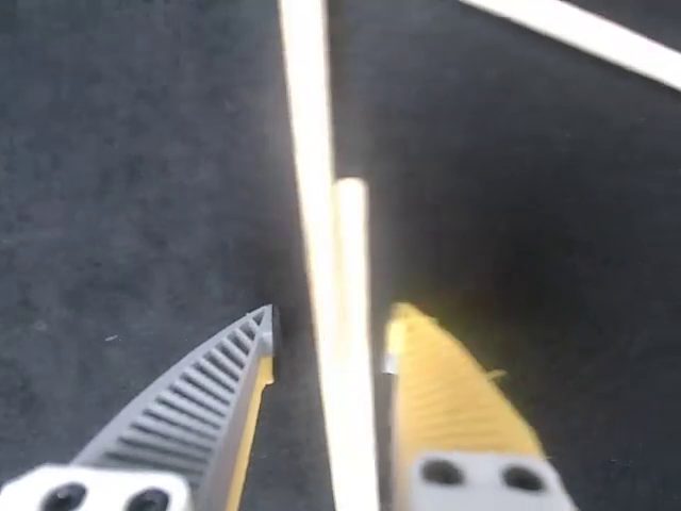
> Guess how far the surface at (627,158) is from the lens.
Around 98 mm.
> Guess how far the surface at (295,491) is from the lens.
Around 131 mm.
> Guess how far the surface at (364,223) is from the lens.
Around 101 mm.
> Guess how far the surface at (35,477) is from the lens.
Around 70 mm.
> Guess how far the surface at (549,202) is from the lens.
Around 101 mm.
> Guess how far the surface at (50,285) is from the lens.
Around 104 mm.
